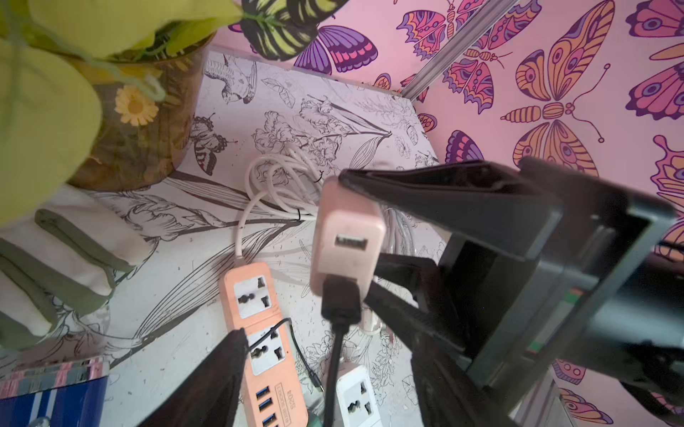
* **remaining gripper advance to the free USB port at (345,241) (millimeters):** 17
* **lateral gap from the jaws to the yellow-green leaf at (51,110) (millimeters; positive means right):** -105
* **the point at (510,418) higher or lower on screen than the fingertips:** lower
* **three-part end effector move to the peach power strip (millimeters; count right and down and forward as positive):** -55, +156, +68
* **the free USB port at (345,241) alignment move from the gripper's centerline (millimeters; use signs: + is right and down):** +6, -35
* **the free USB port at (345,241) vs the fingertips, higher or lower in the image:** higher
